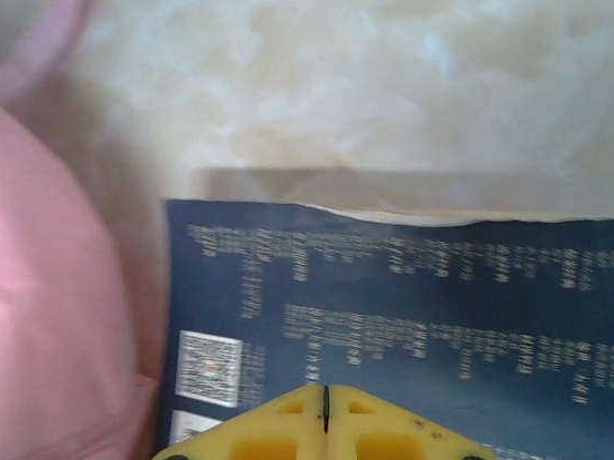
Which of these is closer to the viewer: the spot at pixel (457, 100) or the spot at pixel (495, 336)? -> the spot at pixel (495, 336)
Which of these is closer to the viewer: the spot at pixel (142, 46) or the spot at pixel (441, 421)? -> the spot at pixel (441, 421)
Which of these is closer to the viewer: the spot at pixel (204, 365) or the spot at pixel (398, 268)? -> the spot at pixel (398, 268)
